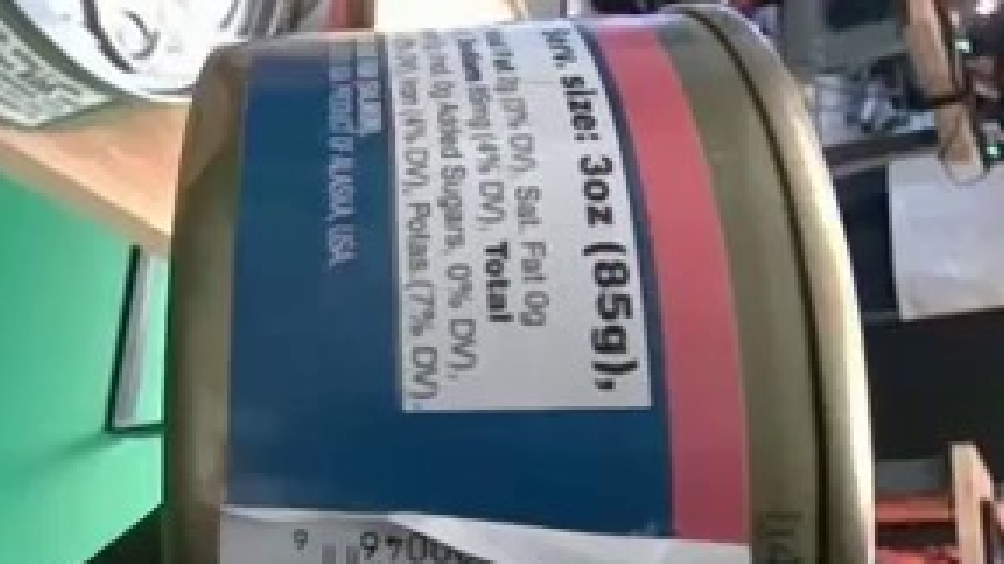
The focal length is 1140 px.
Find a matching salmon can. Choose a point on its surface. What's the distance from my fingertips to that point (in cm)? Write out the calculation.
Where the fingertips would meet: at (479, 533), depth ≈ 10.9 cm
Matching salmon can: at (519, 436), depth ≈ 7.6 cm
Forward = object depth - fingertip depth = 7.6 - 10.9 = -3.3 cm
Right of the fingertips ≈ -0.1 cm
Down from the fingertips ≈ -1.2 cm
Distance = sqrt(forward^2 + right^2 + down^2) = sqrt((-3.3)^2 + (-0.1)^2 + (-1.2)^2) = 3.5 cm
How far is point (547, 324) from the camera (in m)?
0.078
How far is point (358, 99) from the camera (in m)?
0.089
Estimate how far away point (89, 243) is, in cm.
42.3
